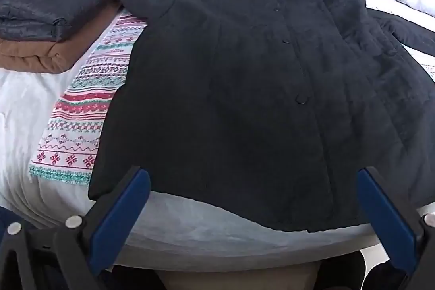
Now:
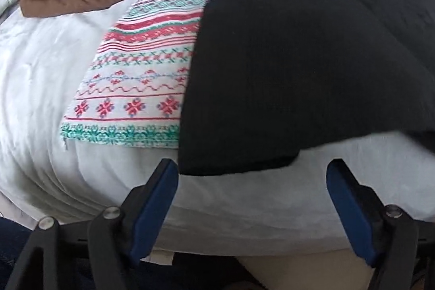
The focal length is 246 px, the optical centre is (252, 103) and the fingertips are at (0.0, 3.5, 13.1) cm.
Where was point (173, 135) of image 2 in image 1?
[91, 179]
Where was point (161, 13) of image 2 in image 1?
[92, 90]
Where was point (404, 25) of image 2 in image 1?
[253, 107]
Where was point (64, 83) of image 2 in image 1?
[30, 136]
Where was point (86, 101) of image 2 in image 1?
[44, 152]
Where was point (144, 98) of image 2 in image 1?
[77, 155]
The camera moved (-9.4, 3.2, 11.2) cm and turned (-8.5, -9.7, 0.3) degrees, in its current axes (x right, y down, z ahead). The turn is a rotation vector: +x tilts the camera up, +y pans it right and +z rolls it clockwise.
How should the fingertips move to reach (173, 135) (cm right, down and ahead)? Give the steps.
Match in image 1: (91, 179)
Lens distortion: too large to triangulate
Depth ~ 16.9 cm
Right of the camera ~ -5.7 cm
Down from the camera ~ 2.3 cm
Offset = (right, down, depth) - fingertips = (-5.7, 2.3, 16.9) - (0.0, 3.5, 13.1) = (-5.7, -1.2, 3.8) cm
Between the fingers? no
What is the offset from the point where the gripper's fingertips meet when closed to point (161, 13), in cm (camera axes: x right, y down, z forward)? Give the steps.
Match in image 1: (92, 90)
Lens distortion: too large to triangulate
Depth ~ 25.7 cm
Right of the camera ~ -10.5 cm
Down from the camera ~ -10.4 cm
Offset = (right, down, depth) - fingertips = (-10.5, -10.4, 25.7) - (0.0, 3.5, 13.1) = (-10.5, -13.9, 12.6) cm
Between the fingers? no
